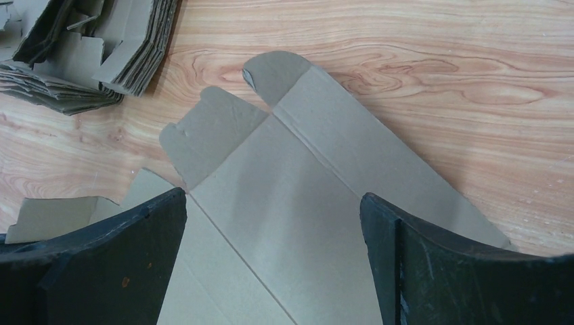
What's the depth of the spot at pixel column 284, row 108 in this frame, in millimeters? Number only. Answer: 254
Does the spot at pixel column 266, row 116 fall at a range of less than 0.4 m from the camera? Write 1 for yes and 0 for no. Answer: 1
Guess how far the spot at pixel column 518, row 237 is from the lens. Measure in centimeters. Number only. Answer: 17.8
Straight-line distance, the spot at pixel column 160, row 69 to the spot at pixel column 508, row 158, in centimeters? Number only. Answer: 33.8
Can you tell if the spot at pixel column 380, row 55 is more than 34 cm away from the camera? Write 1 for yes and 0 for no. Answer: 0
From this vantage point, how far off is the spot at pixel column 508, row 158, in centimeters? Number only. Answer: 18.4
